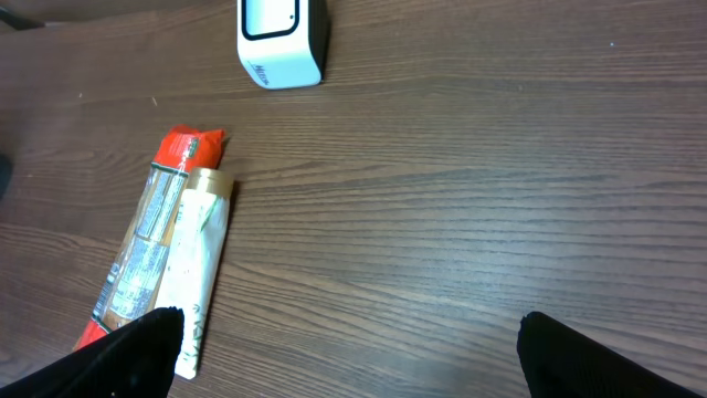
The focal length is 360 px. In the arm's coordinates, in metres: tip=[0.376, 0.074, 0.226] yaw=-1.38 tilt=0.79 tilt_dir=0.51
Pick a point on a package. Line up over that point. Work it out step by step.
Package: at (202, 216)
Going straight down, the gripper lands at: (434, 318)
Error right in the picture ≈ -0.227 m
Error up in the picture ≈ 0.099 m
Picture right, in the arm's axes = (cos(yaw), sin(yaw)) = (cos(-1.38), sin(-1.38)) = (0.190, -0.982)
Picture up, in the arm's axes = (-sin(yaw), cos(yaw)) = (0.982, 0.190)
Move = error right * picture right + error up * picture up = -0.227 * (0.190, -0.982) + 0.099 * (0.982, 0.190) = (0.054, 0.242) m
New position = tip + move = (0.376, 0.074) + (0.054, 0.242) = (0.430, 0.316) m
Distance to move = sqrt(0.054^2 + 0.242^2) = 0.248 m
Lined up to begin with (within 0.02 m)? 0.248 >= 0.02, so no
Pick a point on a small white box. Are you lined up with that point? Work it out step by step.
Small white box: at (283, 25)
Going straight down, the gripper lands at: (434, 318)
Error right in the picture ≈ -0.133 m
Error up in the picture ≈ 0.294 m
Picture right, in the arm's axes = (cos(yaw), sin(yaw)) = (cos(-1.38), sin(-1.38)) = (0.190, -0.982)
Picture up, in the arm's axes = (-sin(yaw), cos(yaw)) = (0.982, 0.190)
Move = error right * picture right + error up * picture up = -0.133 * (0.190, -0.982) + 0.294 * (0.982, 0.190) = (0.263, 0.186) m
New position = tip + move = (0.376, 0.074) + (0.263, 0.186) = (0.639, 0.260) m
Distance to move = sqrt(0.263^2 + 0.186^2) = 0.322 m
Lined up (within 0.02 m)? 0.322 >= 0.02, so no
